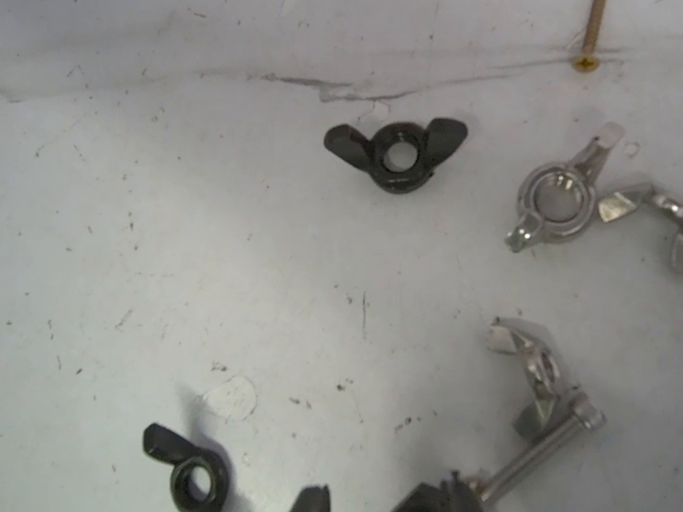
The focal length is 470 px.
How far away from the viewer does the spot at (407,215) sit, in inches? A rough figure will do. Write numbers in words.
Answer:
Six inches.
Find the depth of the silver screw. [inches] A rough figure will do. Write numbers in words. (Use "unknown" if it's out of view.)
Answer:
Five inches.
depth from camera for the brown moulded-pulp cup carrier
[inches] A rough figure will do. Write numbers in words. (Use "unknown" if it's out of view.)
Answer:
unknown
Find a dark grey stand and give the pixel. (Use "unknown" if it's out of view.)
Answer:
unknown
Give the pixel coordinates of a brass screw. (Use "unknown" if it's out of view.)
Answer:
(594,12)
Which object, the spot at (95,14) or the spot at (384,185), has more distance to the camera?
Answer:
The spot at (95,14).
